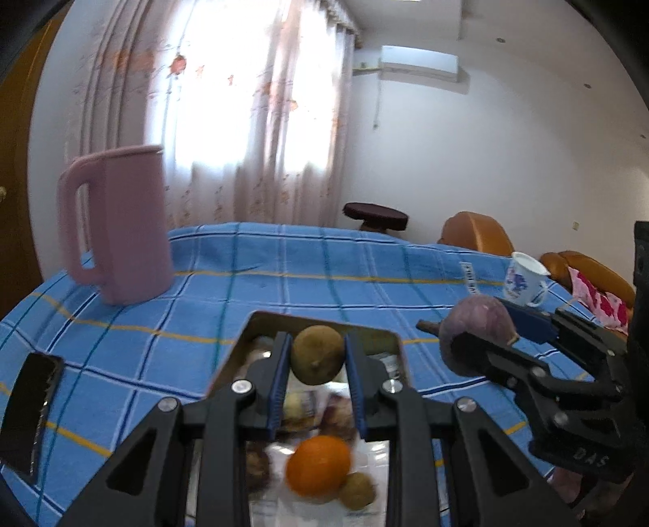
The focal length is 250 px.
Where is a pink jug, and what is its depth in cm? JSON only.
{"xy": [118, 223], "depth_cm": 23.6}
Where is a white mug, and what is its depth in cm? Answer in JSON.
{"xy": [523, 284], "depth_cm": 39.0}
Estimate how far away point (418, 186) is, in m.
2.284
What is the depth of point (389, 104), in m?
2.054
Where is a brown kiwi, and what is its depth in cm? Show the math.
Pixel: (317, 360)
Endpoints: (318, 324), (318, 385)
Apparent size = 385 - 324 = 61 px
True size ≈ 2.8 cm
Depth = focal length × true size / apparent size = 250 × 2.8 / 61 = 11.5 cm
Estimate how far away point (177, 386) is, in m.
0.185
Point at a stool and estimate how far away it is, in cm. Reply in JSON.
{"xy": [375, 213], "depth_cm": 207.0}
